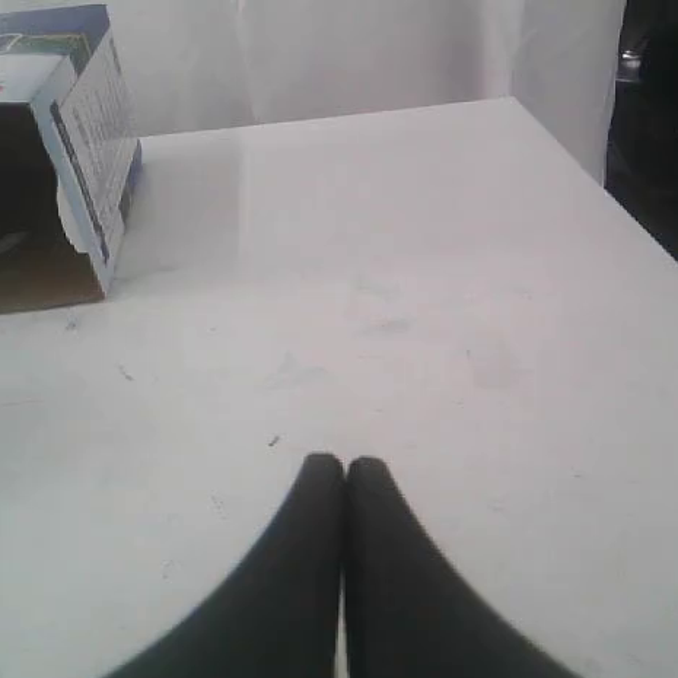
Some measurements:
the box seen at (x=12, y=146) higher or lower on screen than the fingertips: higher
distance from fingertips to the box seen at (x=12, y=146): 37.6 cm
